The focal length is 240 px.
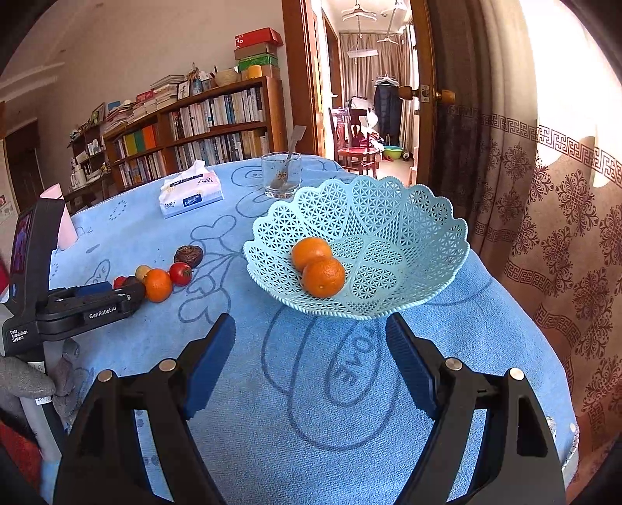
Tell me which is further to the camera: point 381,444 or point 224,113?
point 224,113

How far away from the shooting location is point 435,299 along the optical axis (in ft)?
0.65

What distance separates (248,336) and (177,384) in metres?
0.13

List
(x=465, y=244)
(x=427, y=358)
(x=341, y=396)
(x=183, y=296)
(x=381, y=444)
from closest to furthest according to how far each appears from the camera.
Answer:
(x=427, y=358), (x=381, y=444), (x=341, y=396), (x=465, y=244), (x=183, y=296)

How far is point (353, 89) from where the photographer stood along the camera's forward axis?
13.089 ft

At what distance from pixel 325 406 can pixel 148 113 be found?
1858 mm

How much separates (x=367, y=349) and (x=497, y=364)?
111mm

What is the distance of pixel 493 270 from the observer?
28.47 inches

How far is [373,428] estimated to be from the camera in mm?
121

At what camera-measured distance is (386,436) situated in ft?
0.37

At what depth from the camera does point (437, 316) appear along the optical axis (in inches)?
7.16

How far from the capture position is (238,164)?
0.55 meters

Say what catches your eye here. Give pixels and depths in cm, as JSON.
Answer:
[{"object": "basket", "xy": [408, 218], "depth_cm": 26.4}]

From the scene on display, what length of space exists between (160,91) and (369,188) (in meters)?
1.62

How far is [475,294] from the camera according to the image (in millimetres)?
180

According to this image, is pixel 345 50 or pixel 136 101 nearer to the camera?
pixel 136 101

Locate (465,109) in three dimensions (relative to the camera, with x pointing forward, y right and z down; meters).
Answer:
(0.678, 0.640, -0.588)

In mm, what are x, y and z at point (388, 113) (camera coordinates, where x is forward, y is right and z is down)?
(3722, 1507, -2624)
